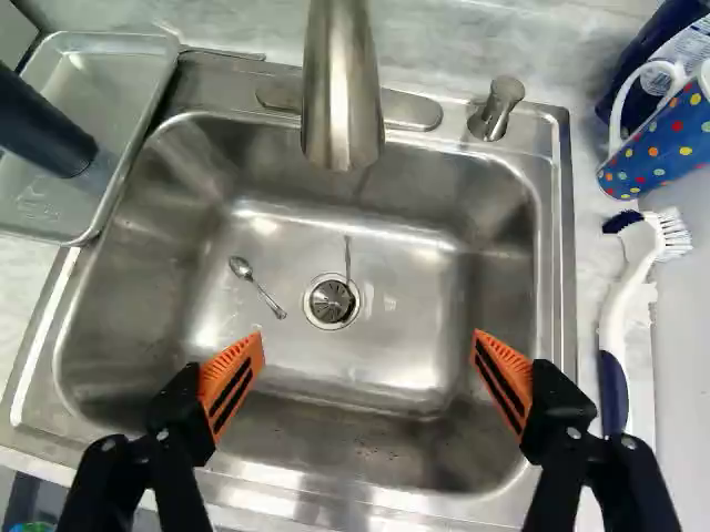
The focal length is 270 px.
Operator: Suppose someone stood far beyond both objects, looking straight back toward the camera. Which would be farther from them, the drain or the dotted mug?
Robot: The dotted mug.
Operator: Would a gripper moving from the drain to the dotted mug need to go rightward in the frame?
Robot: Yes.
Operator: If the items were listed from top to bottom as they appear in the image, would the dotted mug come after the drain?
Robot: No.
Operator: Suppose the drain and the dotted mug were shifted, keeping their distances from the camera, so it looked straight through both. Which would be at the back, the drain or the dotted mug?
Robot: The drain.
